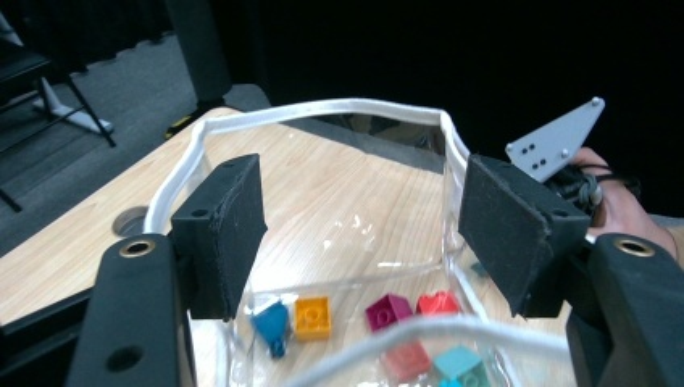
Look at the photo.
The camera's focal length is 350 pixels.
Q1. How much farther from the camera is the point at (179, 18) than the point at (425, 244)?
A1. Approximately 0.91 metres.

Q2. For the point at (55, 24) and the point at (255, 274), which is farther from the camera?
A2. The point at (55, 24).

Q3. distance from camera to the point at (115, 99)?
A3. Approximately 1.88 metres.

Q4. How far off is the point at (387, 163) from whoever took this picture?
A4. Approximately 0.50 metres.

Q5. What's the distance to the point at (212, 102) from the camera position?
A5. Approximately 1.58 metres.

